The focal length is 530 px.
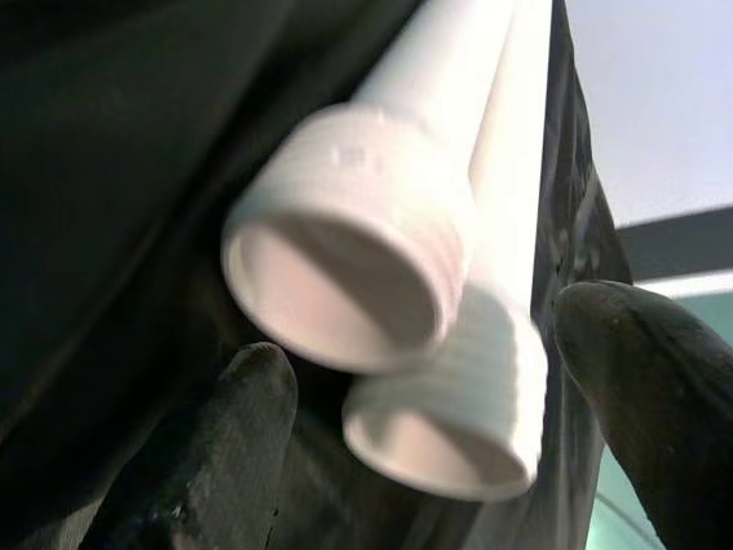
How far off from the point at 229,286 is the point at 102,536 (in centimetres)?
5.6

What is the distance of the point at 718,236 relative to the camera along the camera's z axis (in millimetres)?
516

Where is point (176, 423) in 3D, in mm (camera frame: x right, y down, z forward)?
(-26, 20, 71)

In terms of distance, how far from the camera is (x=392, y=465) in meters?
0.126

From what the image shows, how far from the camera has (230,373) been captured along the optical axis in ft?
0.282

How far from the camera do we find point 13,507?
3.30 inches

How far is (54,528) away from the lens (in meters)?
0.087

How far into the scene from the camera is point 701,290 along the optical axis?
1.788 feet

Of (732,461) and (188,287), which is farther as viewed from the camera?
(188,287)

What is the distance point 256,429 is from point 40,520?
4.1cm

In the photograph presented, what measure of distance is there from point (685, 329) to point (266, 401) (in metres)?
0.064

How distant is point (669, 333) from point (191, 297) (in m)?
0.081

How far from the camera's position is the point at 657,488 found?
0.070m

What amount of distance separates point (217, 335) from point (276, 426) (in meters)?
0.026

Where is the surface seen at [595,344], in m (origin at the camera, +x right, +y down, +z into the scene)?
(0.037, 0.011, 0.084)

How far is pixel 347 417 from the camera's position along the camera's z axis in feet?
0.409

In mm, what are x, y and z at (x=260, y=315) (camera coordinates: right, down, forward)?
(-22, 8, 111)

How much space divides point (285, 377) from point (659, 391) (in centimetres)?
6.0

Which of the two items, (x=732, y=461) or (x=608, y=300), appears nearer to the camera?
(x=732, y=461)

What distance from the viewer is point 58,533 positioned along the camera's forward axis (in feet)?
0.284
